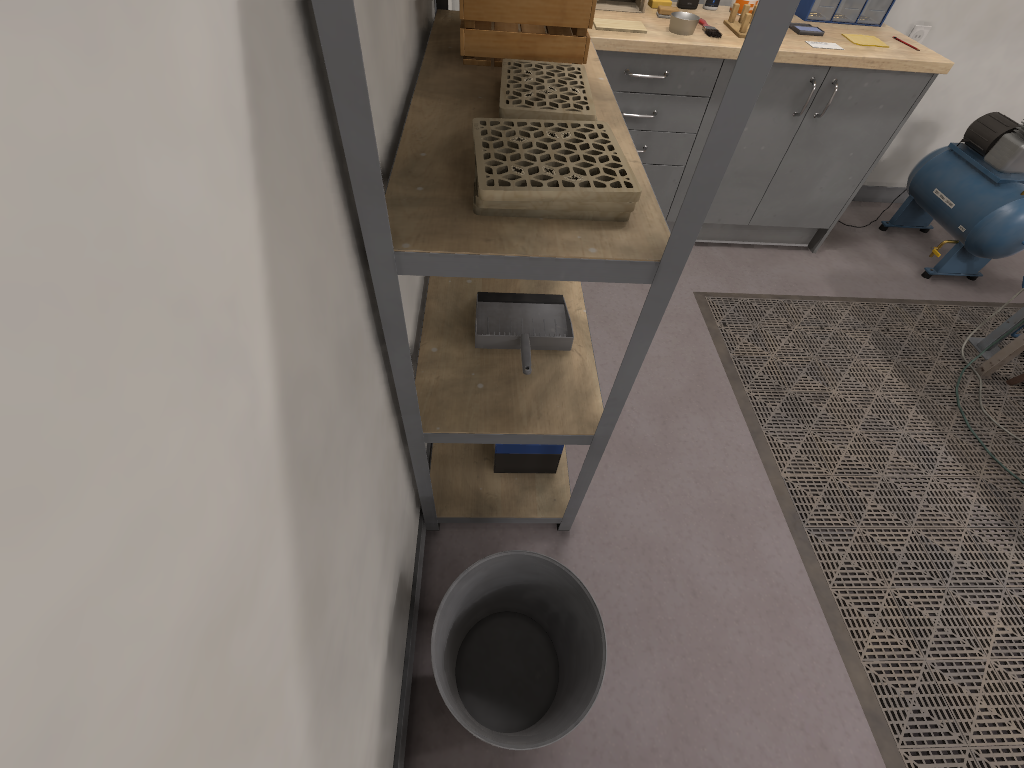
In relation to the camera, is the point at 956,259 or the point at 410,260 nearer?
the point at 410,260

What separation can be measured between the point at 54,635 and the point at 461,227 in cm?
60.0

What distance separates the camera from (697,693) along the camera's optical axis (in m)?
1.210

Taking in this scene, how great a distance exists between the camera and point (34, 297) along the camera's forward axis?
0.181 metres

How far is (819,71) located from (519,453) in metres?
1.951

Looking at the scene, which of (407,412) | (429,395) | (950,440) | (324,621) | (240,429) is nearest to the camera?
(240,429)

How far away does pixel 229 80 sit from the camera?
31.4 cm

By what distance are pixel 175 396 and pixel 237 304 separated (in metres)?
0.091

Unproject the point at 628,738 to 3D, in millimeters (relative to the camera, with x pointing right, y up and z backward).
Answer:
(289, -881, -1142)

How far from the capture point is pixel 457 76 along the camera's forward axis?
1.046m

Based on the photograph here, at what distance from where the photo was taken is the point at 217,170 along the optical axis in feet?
0.993

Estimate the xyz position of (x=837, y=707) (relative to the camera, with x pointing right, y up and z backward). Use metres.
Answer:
(0.857, -0.852, -1.211)

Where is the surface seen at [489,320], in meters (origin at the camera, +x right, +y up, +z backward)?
(-0.060, 0.168, -1.219)

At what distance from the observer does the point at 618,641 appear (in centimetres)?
127.5

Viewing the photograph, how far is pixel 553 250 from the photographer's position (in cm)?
65.5

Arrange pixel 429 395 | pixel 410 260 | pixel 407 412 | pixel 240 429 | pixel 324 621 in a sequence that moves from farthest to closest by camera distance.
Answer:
1. pixel 429 395
2. pixel 407 412
3. pixel 410 260
4. pixel 324 621
5. pixel 240 429

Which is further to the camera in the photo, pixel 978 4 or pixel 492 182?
pixel 978 4

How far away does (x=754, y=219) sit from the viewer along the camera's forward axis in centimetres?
235.3

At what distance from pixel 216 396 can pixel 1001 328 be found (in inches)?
114.45

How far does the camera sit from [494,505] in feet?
4.571

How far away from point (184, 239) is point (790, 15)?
55.2 cm

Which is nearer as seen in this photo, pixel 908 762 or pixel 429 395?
pixel 429 395

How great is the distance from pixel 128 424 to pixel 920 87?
2796mm
